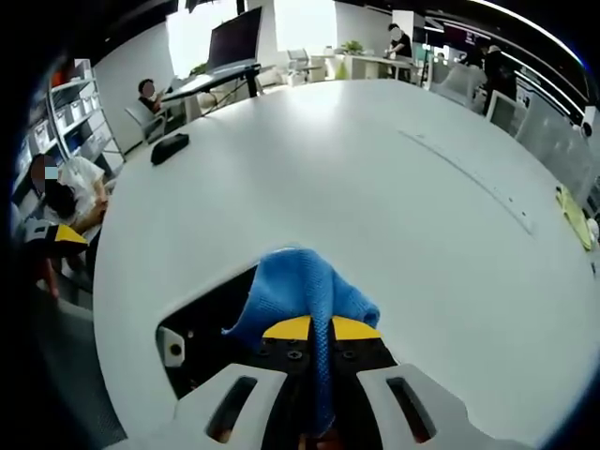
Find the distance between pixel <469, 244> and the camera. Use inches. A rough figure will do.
around 6 in

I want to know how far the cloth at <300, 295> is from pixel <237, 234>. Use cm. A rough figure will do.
around 10 cm

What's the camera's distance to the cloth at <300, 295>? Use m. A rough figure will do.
around 0.12 m

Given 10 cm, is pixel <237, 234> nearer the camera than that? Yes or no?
no

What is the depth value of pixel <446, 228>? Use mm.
around 174 mm

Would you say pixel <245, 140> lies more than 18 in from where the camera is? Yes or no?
no

